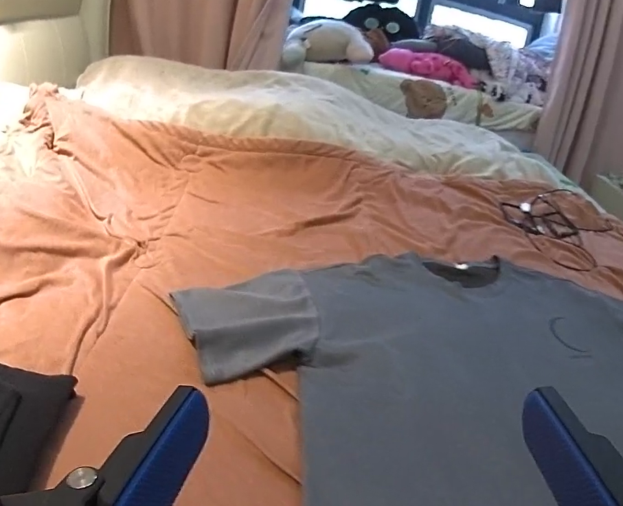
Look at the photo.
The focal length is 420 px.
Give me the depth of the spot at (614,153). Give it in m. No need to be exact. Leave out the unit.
1.47

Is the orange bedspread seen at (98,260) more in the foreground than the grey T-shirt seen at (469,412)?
No.

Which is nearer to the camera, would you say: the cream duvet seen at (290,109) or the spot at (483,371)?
spot at (483,371)

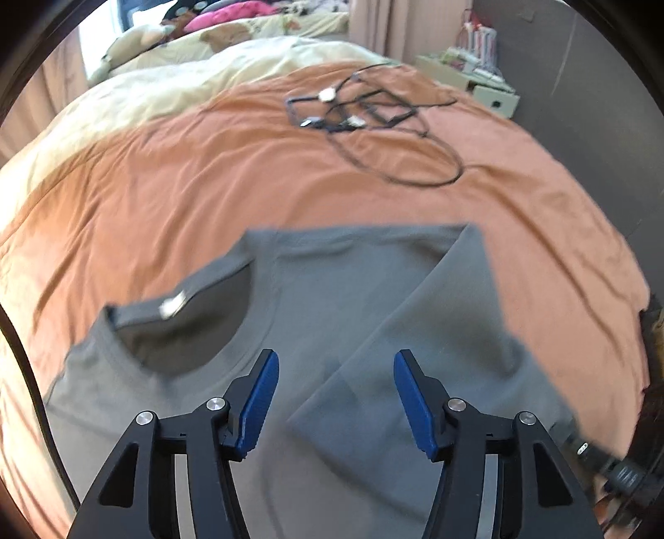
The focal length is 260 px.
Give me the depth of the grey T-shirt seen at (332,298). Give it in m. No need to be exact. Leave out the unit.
0.19

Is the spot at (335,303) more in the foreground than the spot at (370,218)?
Yes.

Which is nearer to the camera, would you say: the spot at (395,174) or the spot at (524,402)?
spot at (524,402)

